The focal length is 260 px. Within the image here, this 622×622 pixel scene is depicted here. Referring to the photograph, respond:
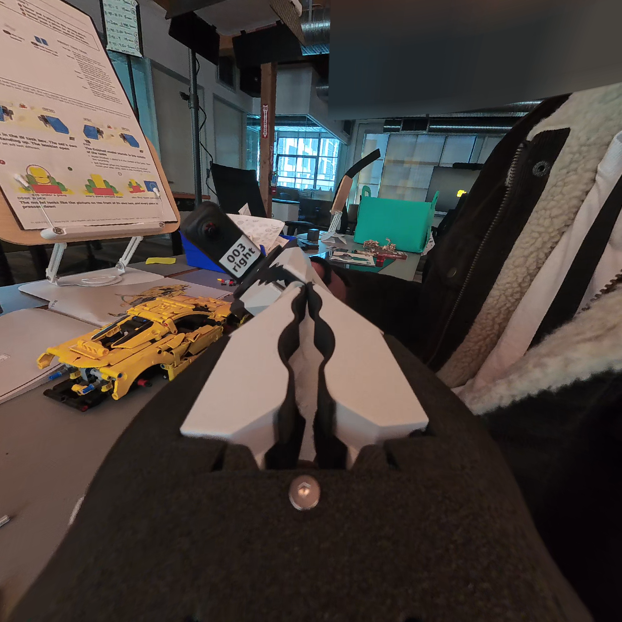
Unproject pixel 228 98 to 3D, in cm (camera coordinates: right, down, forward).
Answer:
(-154.3, -398.0, 488.4)

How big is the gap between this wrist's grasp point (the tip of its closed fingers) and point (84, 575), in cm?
13.0

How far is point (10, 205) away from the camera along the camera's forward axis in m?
0.398

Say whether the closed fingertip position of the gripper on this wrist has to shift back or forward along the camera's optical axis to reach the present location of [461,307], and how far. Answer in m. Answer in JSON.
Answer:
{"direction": "forward", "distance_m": 0.110}

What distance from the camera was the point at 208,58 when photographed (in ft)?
2.573

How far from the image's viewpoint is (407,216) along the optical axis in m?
1.387

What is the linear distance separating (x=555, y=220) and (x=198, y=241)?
0.310 meters

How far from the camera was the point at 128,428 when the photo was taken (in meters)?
0.064

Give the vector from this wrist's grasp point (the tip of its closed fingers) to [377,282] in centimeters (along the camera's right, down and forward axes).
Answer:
(9.3, -2.6, 21.0)

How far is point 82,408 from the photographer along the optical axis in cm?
26.0

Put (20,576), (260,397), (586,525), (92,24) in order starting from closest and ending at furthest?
(260,397) → (586,525) → (20,576) → (92,24)

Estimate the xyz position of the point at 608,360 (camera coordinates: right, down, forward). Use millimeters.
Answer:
(101, 17, 89)

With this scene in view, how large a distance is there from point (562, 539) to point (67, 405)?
1.323 feet

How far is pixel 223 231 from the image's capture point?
268 mm

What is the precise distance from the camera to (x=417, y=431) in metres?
0.065

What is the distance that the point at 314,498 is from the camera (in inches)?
2.06

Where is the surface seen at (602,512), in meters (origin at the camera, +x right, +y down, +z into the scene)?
(0.137, 0.095, 0.122)

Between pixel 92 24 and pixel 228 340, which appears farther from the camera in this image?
pixel 92 24

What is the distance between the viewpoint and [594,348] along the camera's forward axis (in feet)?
0.301

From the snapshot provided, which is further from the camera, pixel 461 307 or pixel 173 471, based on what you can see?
pixel 461 307

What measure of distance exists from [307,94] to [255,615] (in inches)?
254.93

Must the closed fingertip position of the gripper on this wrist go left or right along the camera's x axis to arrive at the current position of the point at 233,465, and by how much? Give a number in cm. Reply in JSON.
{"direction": "left", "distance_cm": 1.7}

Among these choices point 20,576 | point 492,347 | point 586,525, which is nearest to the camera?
point 586,525

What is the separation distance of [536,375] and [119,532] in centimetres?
14.0

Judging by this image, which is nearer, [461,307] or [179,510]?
[179,510]

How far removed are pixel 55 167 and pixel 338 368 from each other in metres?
0.639
